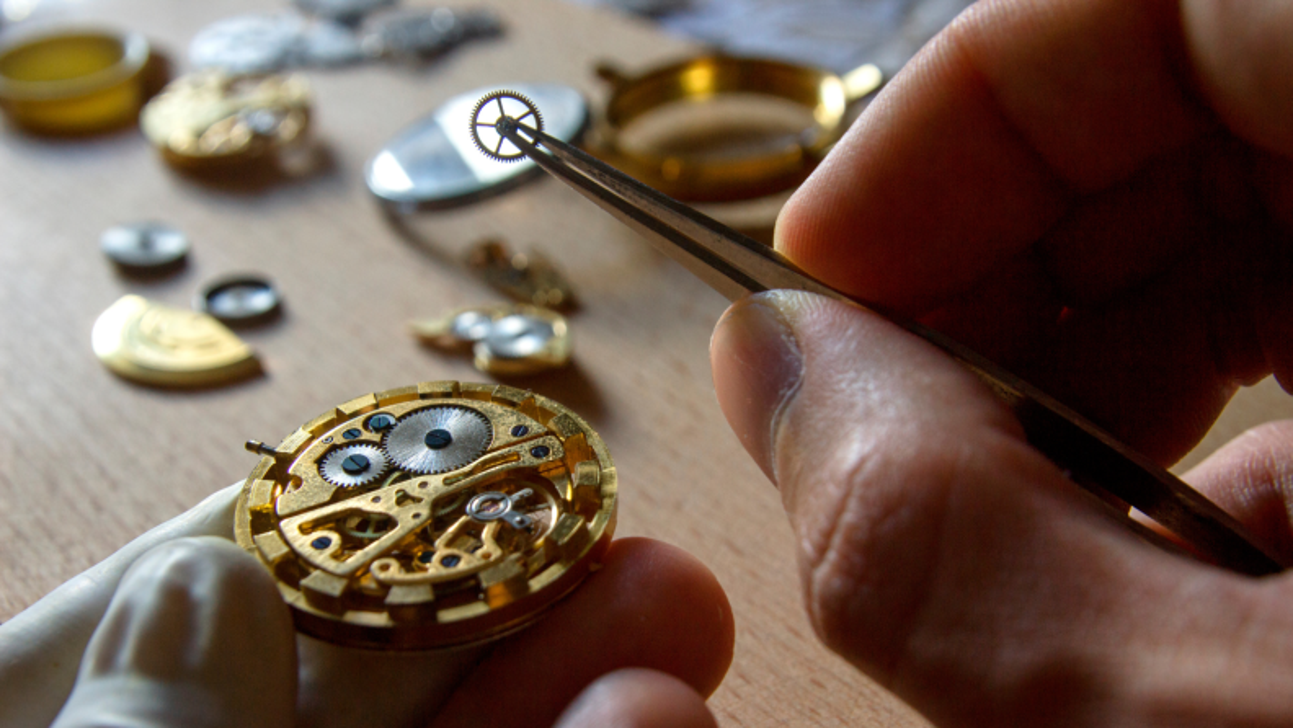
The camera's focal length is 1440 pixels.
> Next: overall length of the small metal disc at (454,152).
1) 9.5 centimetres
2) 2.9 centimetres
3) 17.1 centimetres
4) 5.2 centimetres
2)
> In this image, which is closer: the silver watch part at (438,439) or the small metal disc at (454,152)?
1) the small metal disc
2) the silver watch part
2)
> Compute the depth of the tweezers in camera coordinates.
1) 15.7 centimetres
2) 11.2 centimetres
2)
